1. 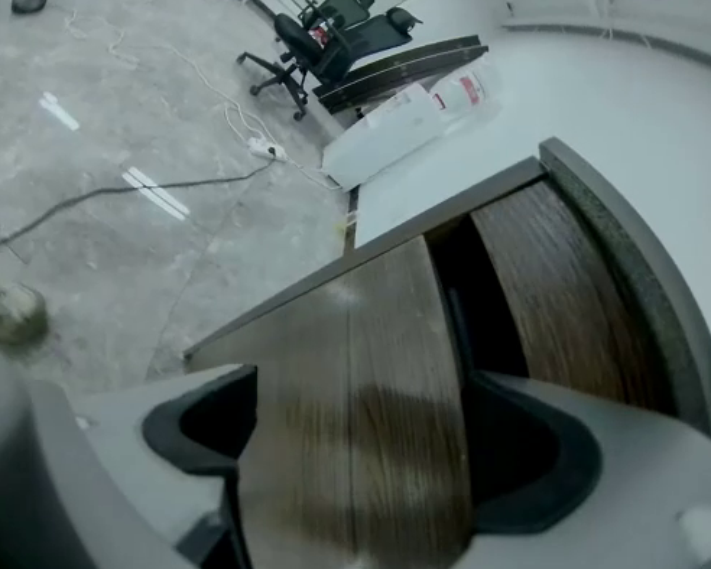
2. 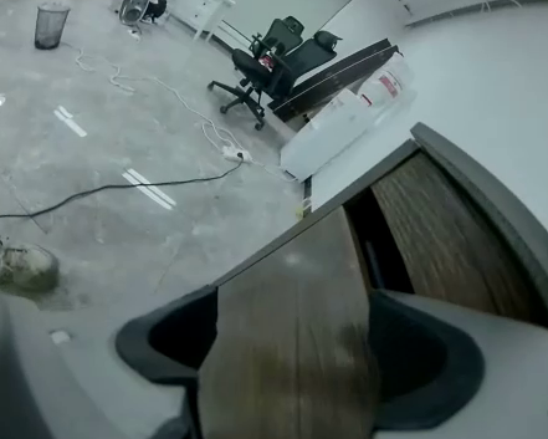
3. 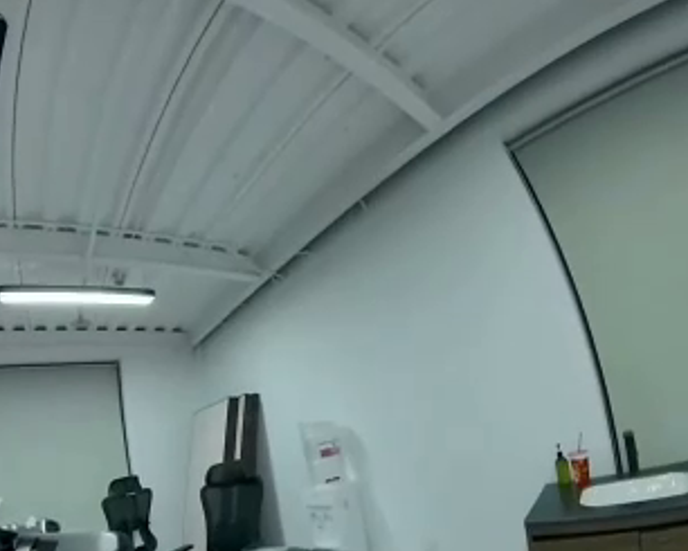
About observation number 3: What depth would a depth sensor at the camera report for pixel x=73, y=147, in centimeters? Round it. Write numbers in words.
one hundred fifty-three centimetres
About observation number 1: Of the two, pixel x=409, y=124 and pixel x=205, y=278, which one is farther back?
pixel x=409, y=124
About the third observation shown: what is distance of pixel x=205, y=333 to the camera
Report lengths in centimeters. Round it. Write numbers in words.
three hundred eighty-one centimetres
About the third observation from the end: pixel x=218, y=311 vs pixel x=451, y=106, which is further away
pixel x=451, y=106
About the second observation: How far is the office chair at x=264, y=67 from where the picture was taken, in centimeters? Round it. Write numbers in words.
one hundred thirty-five centimetres
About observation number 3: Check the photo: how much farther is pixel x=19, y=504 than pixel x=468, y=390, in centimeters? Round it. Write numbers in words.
twenty-eight centimetres
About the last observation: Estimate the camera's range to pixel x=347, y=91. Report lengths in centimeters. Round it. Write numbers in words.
one hundred eighty-three centimetres
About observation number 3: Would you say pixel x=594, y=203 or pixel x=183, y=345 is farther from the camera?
pixel x=183, y=345
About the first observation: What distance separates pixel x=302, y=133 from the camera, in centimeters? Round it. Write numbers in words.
one hundred thirty-two centimetres
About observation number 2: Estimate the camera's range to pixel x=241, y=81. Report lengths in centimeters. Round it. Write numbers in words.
one hundred forty centimetres
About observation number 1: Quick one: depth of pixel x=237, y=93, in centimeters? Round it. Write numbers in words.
eighty-eight centimetres
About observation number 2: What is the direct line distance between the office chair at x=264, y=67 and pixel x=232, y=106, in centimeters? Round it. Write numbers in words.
forty-six centimetres
